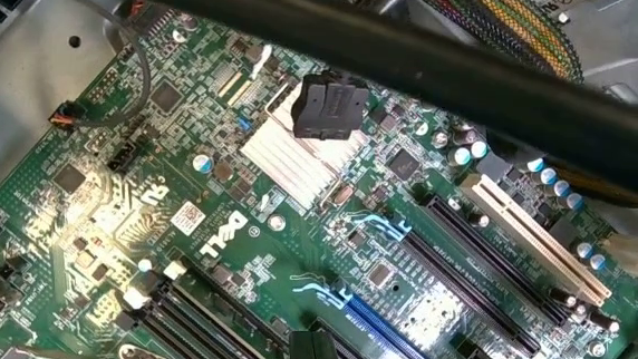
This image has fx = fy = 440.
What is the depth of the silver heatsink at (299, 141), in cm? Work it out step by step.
Physical size ≈ 4.2 cm
Edges: (269, 115), (337, 174)
Size in pixels = √((337 - 269)² + (174 - 115)²) = 90 px
Depth = focal length × physical size / size in pixels = 440 × 4.2 / 90 = 20.5 cm
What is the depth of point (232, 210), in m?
0.210
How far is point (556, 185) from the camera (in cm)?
21.0
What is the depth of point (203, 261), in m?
0.210
